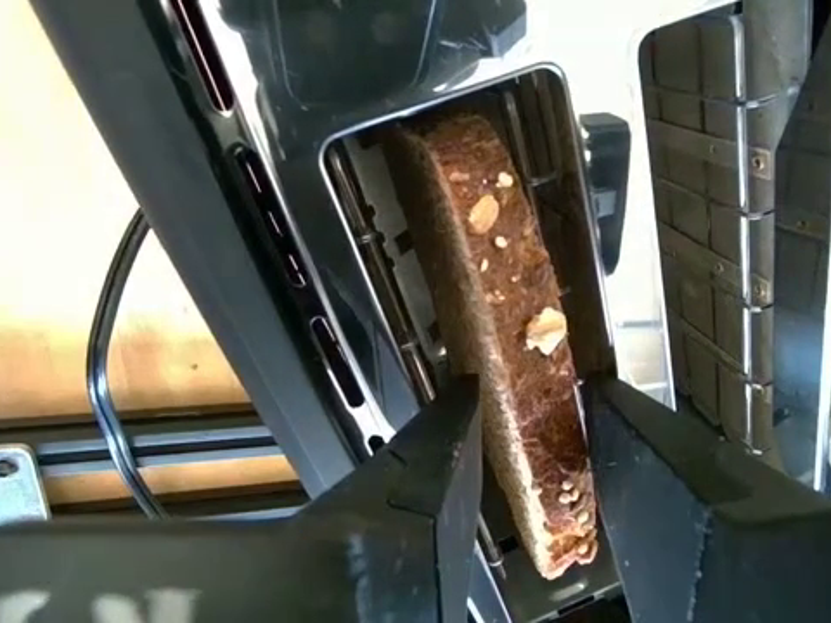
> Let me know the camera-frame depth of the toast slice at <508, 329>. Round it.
around 9 cm
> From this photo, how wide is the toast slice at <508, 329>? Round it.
around 2 cm
